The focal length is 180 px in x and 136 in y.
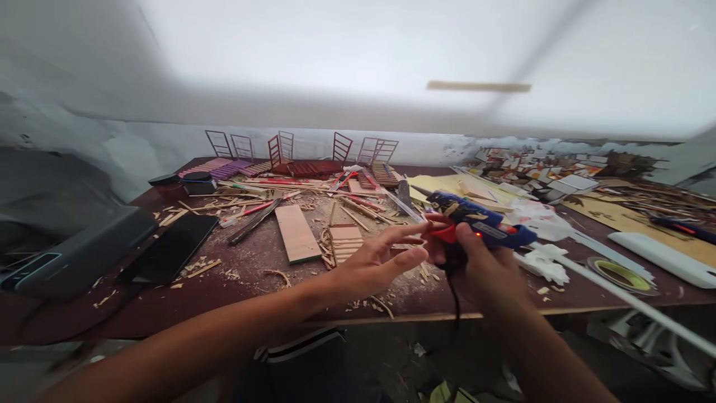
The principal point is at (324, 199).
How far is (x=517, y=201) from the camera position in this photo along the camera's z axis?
484 mm

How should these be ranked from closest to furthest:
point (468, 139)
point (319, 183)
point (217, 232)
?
1. point (217, 232)
2. point (319, 183)
3. point (468, 139)

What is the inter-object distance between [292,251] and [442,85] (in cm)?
69.3

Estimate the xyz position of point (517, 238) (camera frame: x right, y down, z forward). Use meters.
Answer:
(0.184, 0.050, 0.173)

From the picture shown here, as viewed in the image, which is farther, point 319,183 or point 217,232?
point 319,183

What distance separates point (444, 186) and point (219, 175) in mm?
669

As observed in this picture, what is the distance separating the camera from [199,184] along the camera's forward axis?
0.43 metres

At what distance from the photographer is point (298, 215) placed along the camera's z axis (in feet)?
1.26

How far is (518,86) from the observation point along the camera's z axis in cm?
50.9

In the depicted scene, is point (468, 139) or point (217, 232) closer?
point (217, 232)

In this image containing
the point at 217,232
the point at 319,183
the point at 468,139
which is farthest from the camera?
the point at 468,139

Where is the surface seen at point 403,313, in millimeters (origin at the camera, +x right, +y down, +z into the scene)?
(110, 212, 256)

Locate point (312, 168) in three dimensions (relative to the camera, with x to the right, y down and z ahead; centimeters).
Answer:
(-3.9, -12.2, 53.6)

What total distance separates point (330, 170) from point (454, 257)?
41.3cm

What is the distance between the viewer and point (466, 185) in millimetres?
595

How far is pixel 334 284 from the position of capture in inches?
7.78

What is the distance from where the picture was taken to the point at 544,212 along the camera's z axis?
43.0cm

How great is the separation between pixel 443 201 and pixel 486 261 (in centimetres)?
8.5

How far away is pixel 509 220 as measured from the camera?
451mm

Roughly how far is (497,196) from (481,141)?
0.32m

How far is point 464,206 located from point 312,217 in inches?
11.16

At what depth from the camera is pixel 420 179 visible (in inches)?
22.98

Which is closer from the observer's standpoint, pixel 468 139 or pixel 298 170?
pixel 298 170
